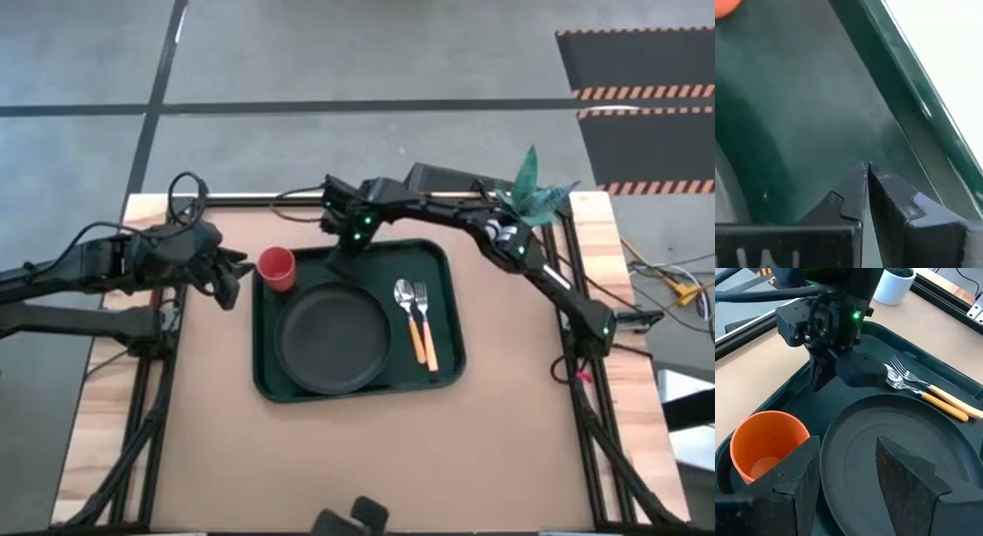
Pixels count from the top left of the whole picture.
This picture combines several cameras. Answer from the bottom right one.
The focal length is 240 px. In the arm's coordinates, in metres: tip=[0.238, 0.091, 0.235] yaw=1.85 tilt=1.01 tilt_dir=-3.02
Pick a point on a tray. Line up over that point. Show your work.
Tray: pixel (817, 412)
Spot straight below the gripper: (790, 531)
Gap right in the image ≈ 0.028 m
Gap up in the image ≈ 0.177 m
Image right, in the arm's axes = (cos(yaw), sin(yaw)) = (cos(1.85), sin(1.85)) = (-0.276, 0.961)
Image up, in the arm's axes = (-sin(yaw), cos(yaw)) = (-0.961, -0.276)
Move = gap right × image right + gap up × image up = 0.028 × (-0.276, 0.961) + 0.177 × (-0.961, -0.276) = (-0.178, -0.022) m
Goal = tip + move = (0.238, 0.091) + (-0.178, -0.022) = (0.060, 0.069) m
Distance to move = √((-0.178)² + (-0.022)²) = 0.179 m
Lined up before moving (within 0.02 m)? 0.179 ≥ 0.02, so no
